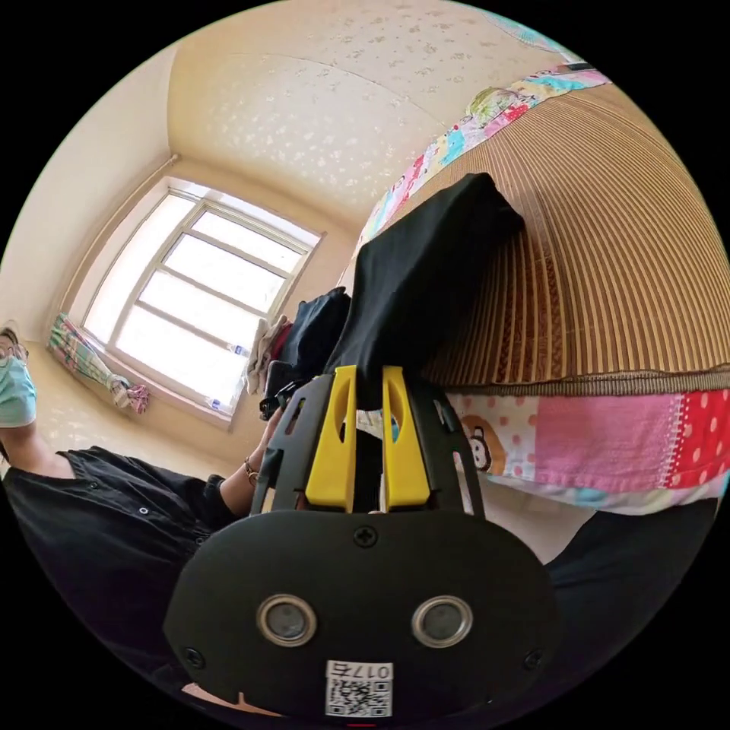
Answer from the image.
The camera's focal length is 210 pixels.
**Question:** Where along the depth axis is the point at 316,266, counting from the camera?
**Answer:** It's about 193.0 cm away.

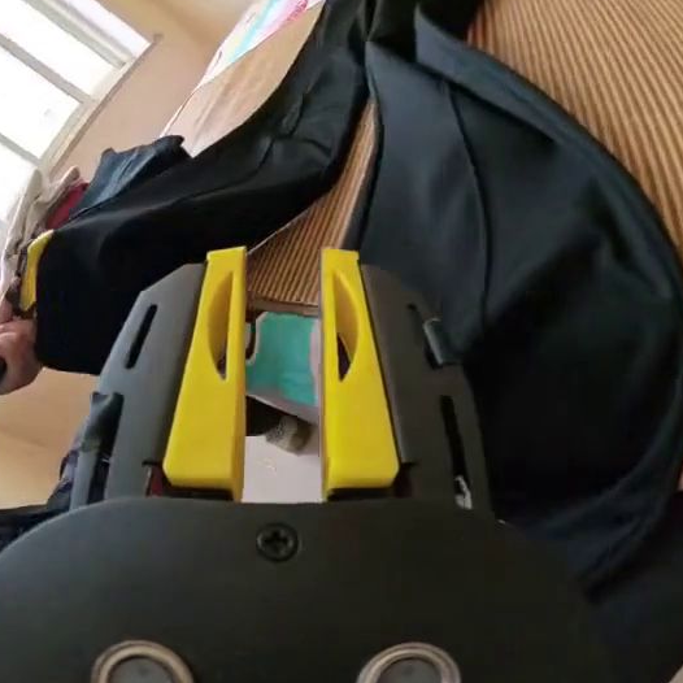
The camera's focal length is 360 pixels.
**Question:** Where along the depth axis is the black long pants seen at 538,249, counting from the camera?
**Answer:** It's about 22.3 cm away.

